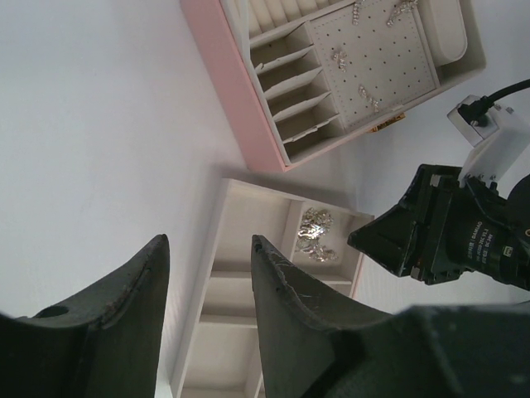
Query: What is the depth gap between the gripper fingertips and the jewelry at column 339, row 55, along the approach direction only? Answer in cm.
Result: about 19.9 centimetres
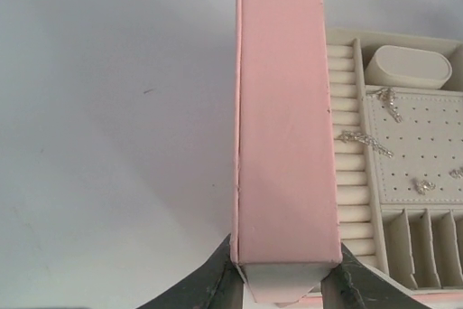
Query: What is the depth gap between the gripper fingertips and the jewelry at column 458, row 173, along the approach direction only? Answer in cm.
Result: about 13.1 centimetres
